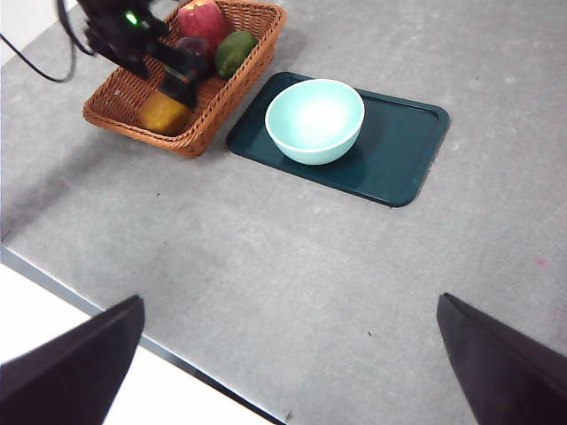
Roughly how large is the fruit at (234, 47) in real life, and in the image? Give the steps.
Actual span: about 7.3 cm
Edge pixels: (217, 70), (248, 31)
Apparent span = sqrt((248 - 217)^2 + (70 - 31)^2) = 50 px
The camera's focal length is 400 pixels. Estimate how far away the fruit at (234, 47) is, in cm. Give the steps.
Distance = focal length * actual span / apparent span = 400 * 7.3 / 50 = 58.4 cm
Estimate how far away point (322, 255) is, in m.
0.45
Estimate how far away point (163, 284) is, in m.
0.46
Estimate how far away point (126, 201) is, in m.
0.53
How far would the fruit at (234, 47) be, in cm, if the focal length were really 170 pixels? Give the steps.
Distance = focal length * actual span / apparent span = 170 * 7.3 / 50 = 24.8 cm
